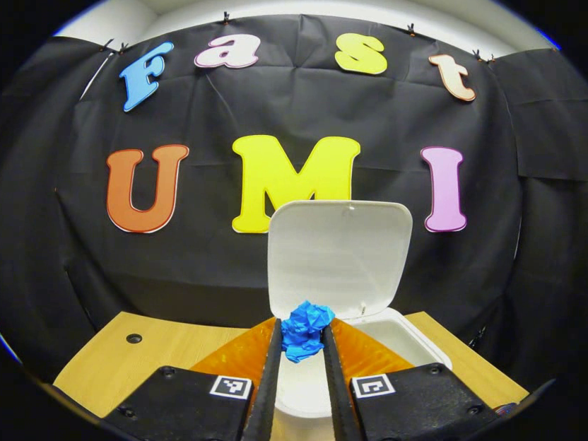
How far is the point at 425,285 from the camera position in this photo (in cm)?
58.9

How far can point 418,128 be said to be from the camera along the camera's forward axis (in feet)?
1.809

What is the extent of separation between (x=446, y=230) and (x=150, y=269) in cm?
88.1

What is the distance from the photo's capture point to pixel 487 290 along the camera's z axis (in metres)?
0.600

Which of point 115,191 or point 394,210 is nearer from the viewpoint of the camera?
point 394,210

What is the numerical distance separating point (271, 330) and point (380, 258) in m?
0.198

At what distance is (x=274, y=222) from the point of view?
0.252 metres

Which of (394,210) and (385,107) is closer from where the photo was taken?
(394,210)

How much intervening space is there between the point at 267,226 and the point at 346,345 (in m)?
0.478

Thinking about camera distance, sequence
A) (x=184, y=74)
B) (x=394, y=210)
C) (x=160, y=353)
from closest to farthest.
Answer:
(x=394, y=210), (x=160, y=353), (x=184, y=74)

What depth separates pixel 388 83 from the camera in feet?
1.866

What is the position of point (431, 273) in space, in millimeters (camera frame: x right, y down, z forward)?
(418, 183, 582)

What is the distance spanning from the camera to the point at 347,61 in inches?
21.82

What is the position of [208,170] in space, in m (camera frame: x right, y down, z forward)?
(-0.223, -0.149, 0.551)

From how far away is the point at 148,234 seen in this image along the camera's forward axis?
1.783 ft

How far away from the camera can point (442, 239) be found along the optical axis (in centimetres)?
56.4

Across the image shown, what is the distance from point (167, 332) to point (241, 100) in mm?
789

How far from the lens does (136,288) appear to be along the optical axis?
1.833 feet

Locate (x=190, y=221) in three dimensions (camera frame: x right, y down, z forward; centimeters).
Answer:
(-27.3, 0.1, 55.3)

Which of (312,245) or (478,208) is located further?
(478,208)

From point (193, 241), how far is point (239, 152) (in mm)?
291

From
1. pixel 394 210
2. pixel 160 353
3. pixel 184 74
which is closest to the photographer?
pixel 394 210

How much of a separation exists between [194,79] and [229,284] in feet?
2.304
